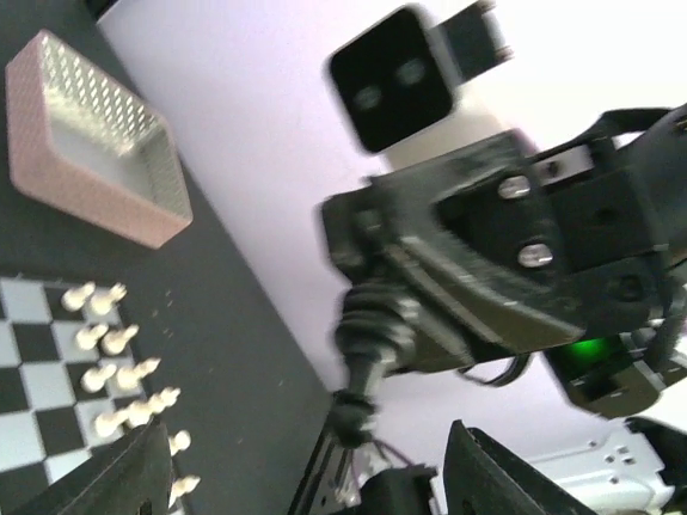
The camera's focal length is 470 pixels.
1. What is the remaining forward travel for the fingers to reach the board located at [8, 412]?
about 14.5 cm
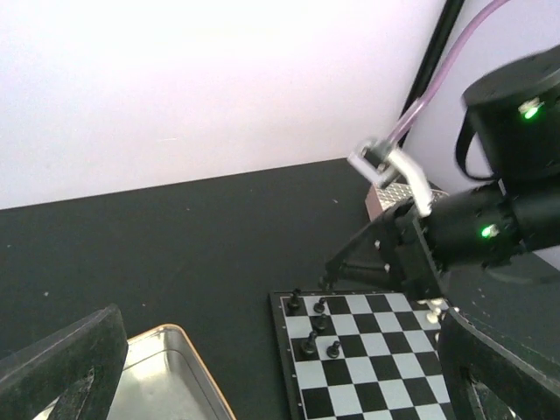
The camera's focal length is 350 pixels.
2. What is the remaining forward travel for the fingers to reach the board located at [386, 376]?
about 21.1 cm
